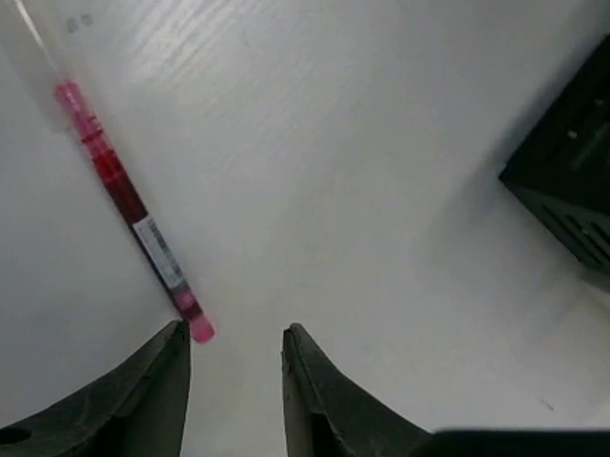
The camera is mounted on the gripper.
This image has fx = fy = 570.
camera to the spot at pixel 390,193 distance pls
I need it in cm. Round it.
Roughly 24cm.
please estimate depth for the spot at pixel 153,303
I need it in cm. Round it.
Roughly 22cm.
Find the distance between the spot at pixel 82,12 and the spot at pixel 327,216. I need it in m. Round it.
Roughly 0.12m.
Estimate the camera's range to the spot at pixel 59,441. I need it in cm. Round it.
Roughly 7cm.
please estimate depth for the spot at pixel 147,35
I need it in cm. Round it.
Roughly 19cm.
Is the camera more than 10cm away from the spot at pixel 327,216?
Yes.
